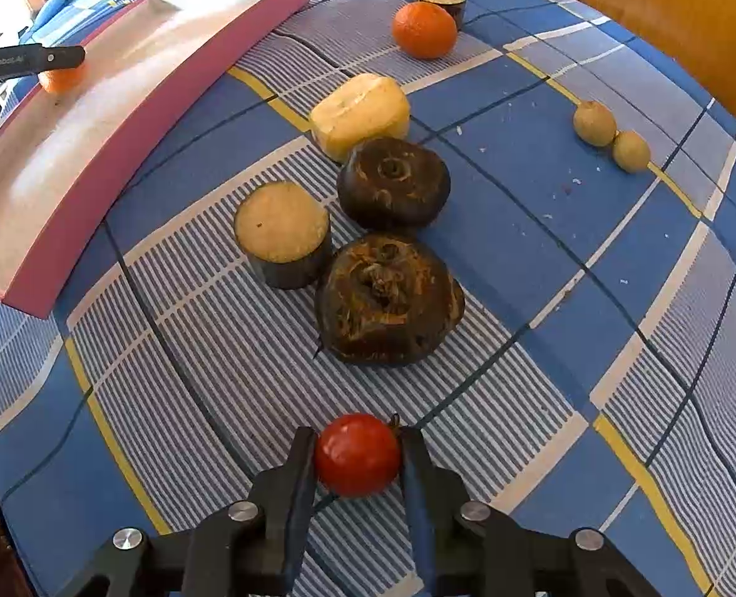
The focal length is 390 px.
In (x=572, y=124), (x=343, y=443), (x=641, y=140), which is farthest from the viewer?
(x=572, y=124)

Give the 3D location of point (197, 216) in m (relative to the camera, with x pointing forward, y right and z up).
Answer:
(0.157, -0.075, 0.038)

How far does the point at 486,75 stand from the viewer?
202 mm

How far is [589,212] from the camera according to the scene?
0.532 feet

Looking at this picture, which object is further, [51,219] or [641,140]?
[641,140]

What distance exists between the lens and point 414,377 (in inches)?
5.17

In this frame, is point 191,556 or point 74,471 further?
point 74,471

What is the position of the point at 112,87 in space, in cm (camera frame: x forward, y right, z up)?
(21.1, -18.9, 16.6)

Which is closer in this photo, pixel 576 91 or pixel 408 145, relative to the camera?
pixel 408 145

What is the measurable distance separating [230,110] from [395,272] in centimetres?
14.2

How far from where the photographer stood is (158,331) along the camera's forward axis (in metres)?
0.136

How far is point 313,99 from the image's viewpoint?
0.188 m

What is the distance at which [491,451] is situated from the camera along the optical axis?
0.392 feet

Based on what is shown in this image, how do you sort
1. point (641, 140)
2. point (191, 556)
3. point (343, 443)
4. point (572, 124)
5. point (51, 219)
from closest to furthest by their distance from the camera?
point (191, 556)
point (343, 443)
point (51, 219)
point (641, 140)
point (572, 124)

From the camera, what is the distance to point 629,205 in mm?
165

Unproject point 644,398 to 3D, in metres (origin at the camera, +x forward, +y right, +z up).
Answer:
(0.126, 0.116, -0.038)

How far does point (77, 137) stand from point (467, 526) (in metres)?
0.298

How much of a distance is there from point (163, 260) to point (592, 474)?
19.3cm

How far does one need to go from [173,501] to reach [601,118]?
27.0cm

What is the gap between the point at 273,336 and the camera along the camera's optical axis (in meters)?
0.136

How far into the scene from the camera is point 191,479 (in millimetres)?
115

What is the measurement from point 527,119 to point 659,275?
109 millimetres

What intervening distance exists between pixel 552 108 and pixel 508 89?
28 mm
